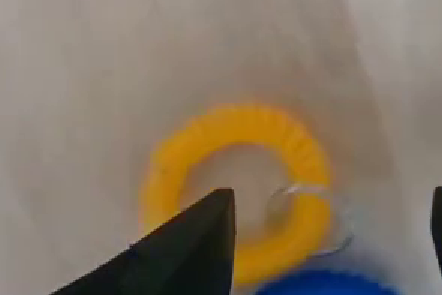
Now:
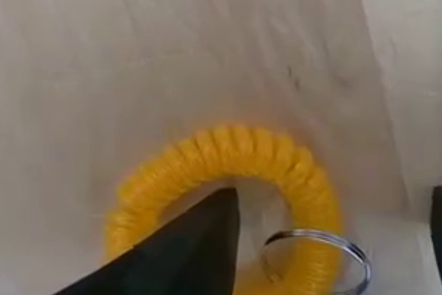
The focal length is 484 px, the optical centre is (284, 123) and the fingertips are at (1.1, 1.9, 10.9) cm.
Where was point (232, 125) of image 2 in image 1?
[244, 104]
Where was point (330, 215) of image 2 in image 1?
[322, 176]
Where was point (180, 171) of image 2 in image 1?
[200, 141]
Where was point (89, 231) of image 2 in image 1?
[128, 192]
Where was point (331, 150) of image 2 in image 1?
[325, 121]
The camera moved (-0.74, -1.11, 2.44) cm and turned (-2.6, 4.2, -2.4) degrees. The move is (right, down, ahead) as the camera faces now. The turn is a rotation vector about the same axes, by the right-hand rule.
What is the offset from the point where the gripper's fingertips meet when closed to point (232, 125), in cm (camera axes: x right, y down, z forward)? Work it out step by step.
In image 1: (244, 104)
Lens distortion: small
Corrected for the turn = (244, 104) rotated by (2.6, -4.2, 2.4) degrees = (209, 79)
Shift in y = 79 - 125 = -46 px
Pixels from centre = 79 - 123 = -44 px
Depth = (focal length × move down - pixels from centre × move ahead) / shift = (484 × (-1.11) - (-44) × 2.44) / (-46) = (-537.24 - (-107.36)) / (-46) = -429.88 / (-46) = 9.3 cm
Right of the camera = (x - centre x) × depth / focal length = (232 - 284) × 9.3 / 484 = -1.0 cm
Down from the camera = (y - centre y) × depth / focal length = (125 - 123) × 9.3 / 484 = 0.0 cm
From the fingertips = (right, down, depth) - fingertips = (-1.0, 0.0, 9.3) - (1.1, 1.9, 10.9) = (-2.1, -1.9, -1.6) cm
Would the fingertips close on that exact spot? no
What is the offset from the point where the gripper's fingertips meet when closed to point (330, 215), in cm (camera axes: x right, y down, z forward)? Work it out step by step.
In image 1: (322, 176)
Lens distortion: small
Corrected for the turn = (322, 176) rotated by (2.6, -4.2, 2.4) degrees = (285, 155)
Shift in y = 155 - 215 = -60 px
Pixels from centre = 155 - 123 = 32 px
Depth = (focal length × move down - pixels from centre × move ahead) / shift = (484 × (-1.11) - 32 × 2.44) / (-60) = (-537.24 - 78.08) / (-60) = -615.32 / (-60) = 10.3 cm
Right of the camera = (x - centre x) × depth / focal length = (330 - 284) × 10.3 / 484 = 1.0 cm
Down from the camera = (y - centre y) × depth / focal length = (215 - 123) × 10.3 / 484 = 2.0 cm
From the fingertips = (right, down, depth) - fingertips = (1.0, 2.0, 10.3) - (1.1, 1.9, 10.9) = (-0.1, 0.1, -0.6) cm
Would the fingertips close on that exact spot? yes
